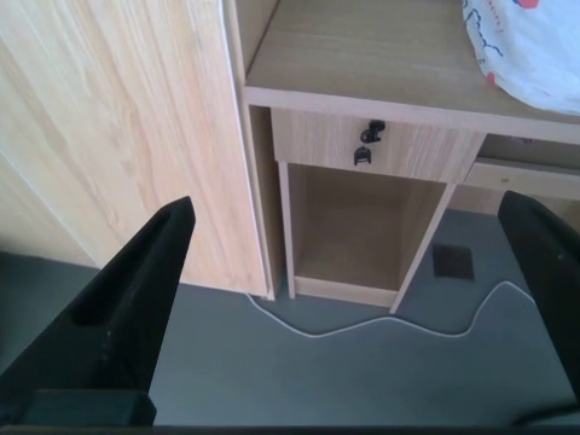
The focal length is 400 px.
Of the surface at (302, 315) and the bag at (561, 54), the one nearer the lens is the bag at (561, 54).
The picture puts the open cubby at (358, 230) at a depth of 110.4 cm.
The depth of the surface at (41, 312) is 114.4 cm.
Out of the surface at (191, 157) and the surface at (319, 387), closest to the camera is the surface at (191, 157).
The z-distance from the camera to the surface at (534, 398) is 98.1 cm.
